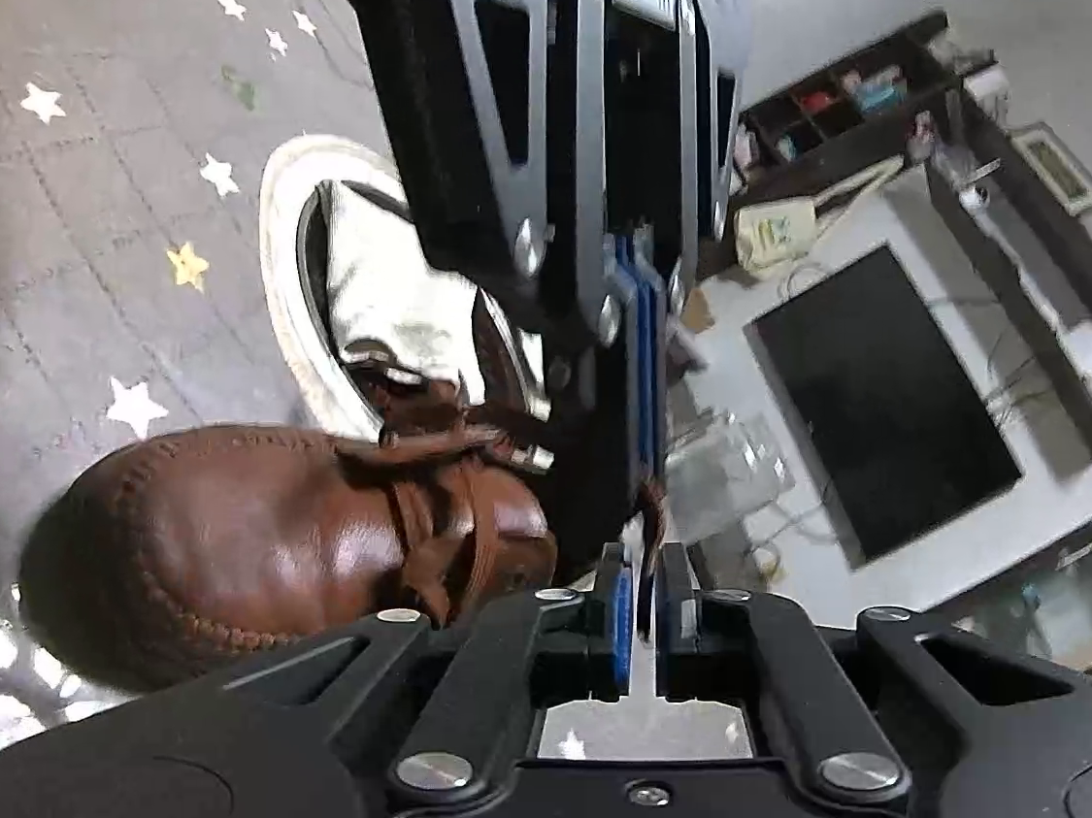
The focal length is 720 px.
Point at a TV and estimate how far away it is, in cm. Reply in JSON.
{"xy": [910, 449], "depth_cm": 246.6}
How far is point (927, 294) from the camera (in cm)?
264.6
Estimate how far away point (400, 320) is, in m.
0.415
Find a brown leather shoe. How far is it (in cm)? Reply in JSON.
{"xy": [209, 545], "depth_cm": 17.3}
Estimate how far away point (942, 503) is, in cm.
236.0
